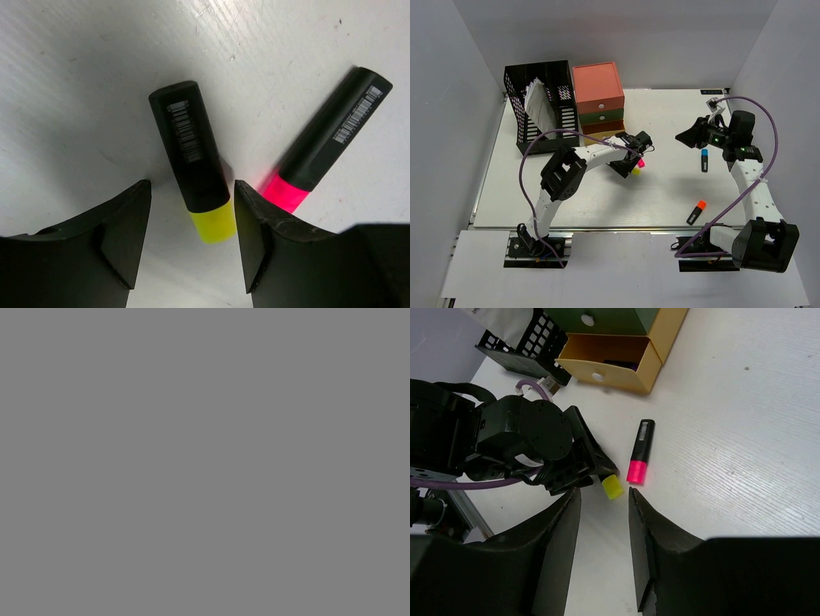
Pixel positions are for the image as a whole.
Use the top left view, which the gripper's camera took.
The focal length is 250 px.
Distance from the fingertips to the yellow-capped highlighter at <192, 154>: 0.026 meters.
